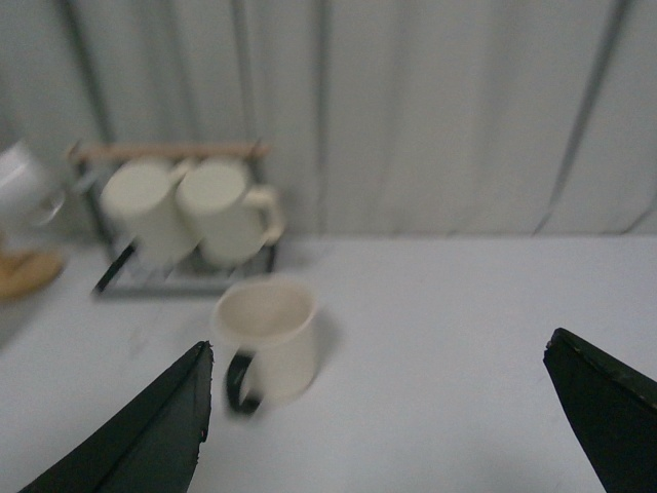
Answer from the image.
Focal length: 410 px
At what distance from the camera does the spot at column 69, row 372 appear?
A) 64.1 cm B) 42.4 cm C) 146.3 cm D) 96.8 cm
B
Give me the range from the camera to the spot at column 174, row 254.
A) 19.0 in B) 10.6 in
A
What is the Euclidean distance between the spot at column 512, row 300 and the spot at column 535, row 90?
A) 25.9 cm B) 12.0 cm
A
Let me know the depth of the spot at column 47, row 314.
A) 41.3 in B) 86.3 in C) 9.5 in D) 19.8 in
D
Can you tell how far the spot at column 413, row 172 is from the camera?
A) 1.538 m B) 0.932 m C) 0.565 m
C
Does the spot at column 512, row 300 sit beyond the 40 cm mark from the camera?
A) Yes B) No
A
